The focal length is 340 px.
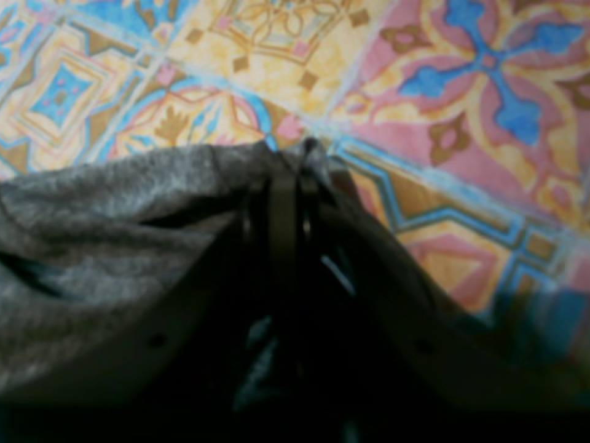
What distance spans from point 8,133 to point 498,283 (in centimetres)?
22.9

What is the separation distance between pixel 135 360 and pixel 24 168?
156 millimetres

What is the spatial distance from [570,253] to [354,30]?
0.357 feet

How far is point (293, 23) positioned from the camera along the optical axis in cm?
14.4

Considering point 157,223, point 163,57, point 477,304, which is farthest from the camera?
point 163,57

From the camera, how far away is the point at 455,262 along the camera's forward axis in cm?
10.3

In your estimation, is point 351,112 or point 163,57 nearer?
point 351,112

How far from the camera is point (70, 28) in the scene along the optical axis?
18.4 centimetres

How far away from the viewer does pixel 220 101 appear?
142 millimetres

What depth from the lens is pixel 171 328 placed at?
0.204ft

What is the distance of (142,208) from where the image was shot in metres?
0.122

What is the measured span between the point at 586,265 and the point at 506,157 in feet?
0.125

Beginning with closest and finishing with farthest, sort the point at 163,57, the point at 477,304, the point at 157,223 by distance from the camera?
the point at 477,304 < the point at 157,223 < the point at 163,57

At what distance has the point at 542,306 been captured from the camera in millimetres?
94

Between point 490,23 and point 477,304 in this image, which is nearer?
point 477,304

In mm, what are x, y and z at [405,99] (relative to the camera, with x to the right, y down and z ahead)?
(40, -44, 121)

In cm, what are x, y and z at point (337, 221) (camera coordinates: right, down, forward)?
(1.1, 0.0, 9.1)

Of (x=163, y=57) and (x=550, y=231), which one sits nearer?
(x=550, y=231)

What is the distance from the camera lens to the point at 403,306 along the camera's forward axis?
67 mm

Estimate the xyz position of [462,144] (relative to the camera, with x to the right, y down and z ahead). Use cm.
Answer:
(5.5, -2.5, 11.2)

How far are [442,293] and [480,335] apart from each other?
1.5 cm

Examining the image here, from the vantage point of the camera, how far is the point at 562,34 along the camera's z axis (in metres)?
0.114

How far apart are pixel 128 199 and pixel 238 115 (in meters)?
0.054
